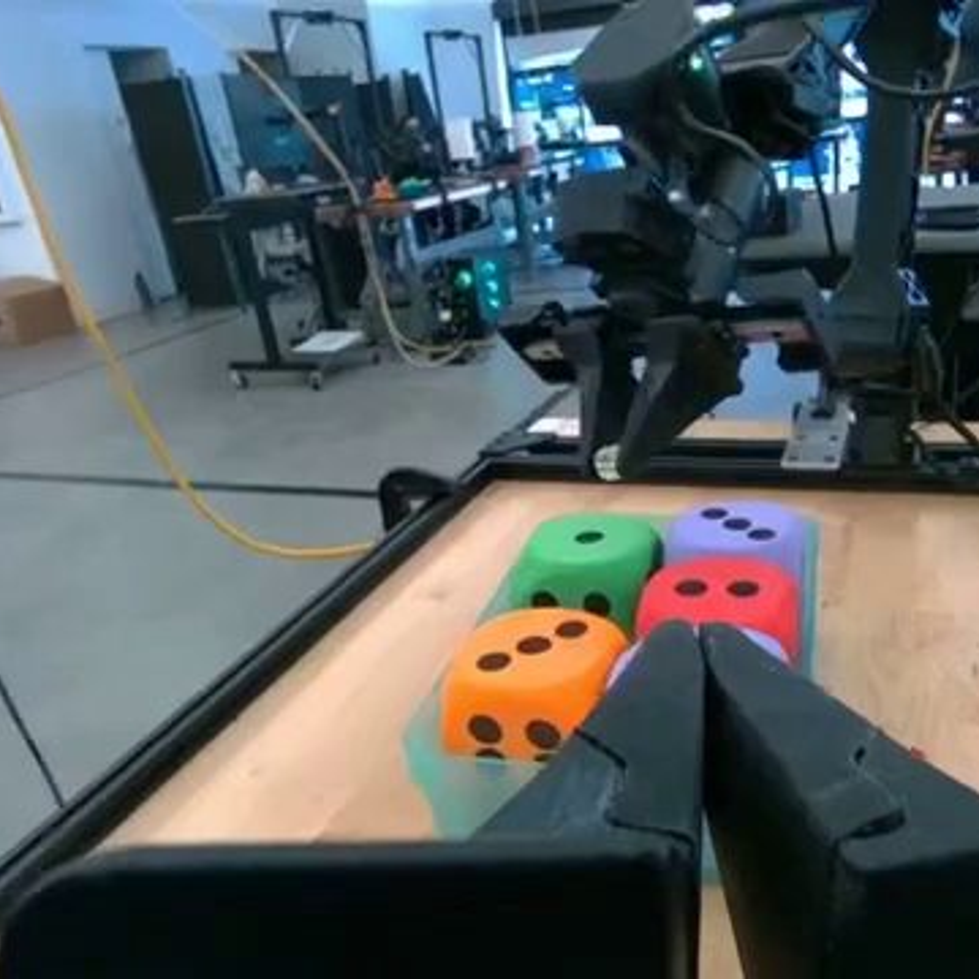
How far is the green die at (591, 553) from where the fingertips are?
About 409 mm straight-line.

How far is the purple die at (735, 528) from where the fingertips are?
About 435 mm straight-line.

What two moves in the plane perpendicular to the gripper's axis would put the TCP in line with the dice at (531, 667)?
In gripper coordinates, pointing the fingers straight at the dice at (531, 667) calls for a shift of 49 mm to the left and 159 mm down.

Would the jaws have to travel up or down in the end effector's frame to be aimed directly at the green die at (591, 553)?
For pointing at the green die at (591, 553), the required vertical shift in the gripper frame is down.

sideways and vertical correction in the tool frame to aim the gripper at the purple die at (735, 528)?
The gripper should go 63 mm to the right and 146 mm down.

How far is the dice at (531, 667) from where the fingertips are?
About 312 mm straight-line.

